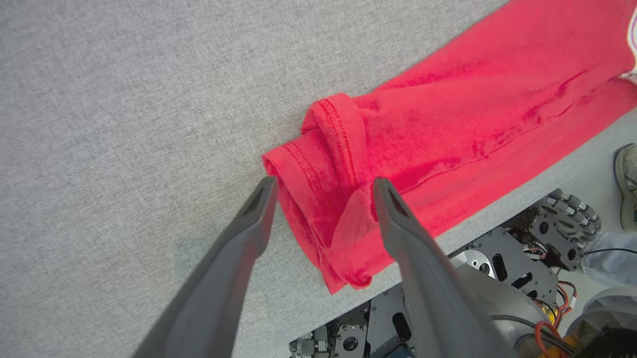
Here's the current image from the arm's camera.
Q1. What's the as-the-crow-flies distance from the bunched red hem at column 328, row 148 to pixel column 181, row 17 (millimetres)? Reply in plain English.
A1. I'd say 117mm.

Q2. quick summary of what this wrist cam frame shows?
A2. A dark two-fingered gripper is over the bunched end of a red garment on a grey fabric-like surface, with some robot hardware and wiring at the lower right.

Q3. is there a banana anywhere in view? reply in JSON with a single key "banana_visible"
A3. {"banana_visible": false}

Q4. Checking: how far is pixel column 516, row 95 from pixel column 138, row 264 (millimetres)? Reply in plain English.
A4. approx 288mm

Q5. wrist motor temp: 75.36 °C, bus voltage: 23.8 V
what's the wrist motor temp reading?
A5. The wrist motor temp is 75.36 °C.

